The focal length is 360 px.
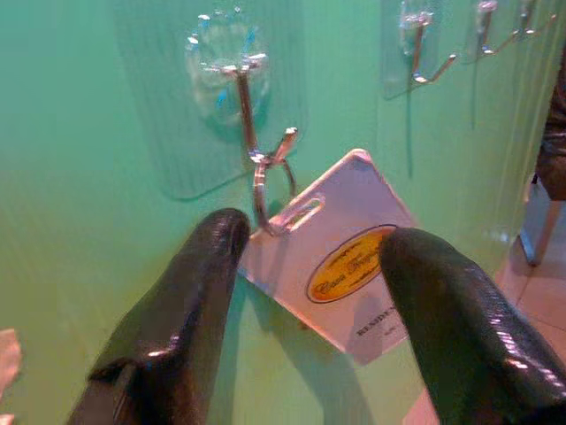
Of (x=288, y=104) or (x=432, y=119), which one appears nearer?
(x=288, y=104)

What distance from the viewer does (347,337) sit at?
0.470ft

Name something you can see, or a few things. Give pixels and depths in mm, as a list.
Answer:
- white tag (340, 266): 128 mm

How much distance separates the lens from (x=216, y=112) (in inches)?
3.58

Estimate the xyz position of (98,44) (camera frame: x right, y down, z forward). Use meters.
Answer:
(-0.036, -0.032, 0.069)

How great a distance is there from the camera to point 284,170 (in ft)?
0.360

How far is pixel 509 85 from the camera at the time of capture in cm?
27.5

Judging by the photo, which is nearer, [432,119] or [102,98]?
[102,98]

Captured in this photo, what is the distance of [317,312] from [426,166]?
0.364 ft

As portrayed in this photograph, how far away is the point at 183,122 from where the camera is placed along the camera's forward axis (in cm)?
8.6

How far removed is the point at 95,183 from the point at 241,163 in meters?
0.038

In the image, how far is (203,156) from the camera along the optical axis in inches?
3.59

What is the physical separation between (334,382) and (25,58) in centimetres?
17.1

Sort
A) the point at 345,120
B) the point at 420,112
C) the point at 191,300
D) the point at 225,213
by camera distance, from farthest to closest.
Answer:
the point at 420,112
the point at 345,120
the point at 225,213
the point at 191,300

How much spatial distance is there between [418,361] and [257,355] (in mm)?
58

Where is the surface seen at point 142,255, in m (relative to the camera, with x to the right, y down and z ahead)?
(-0.033, 0.010, 0.083)

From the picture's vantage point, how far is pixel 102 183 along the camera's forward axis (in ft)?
0.250

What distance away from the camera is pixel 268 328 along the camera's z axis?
0.124m
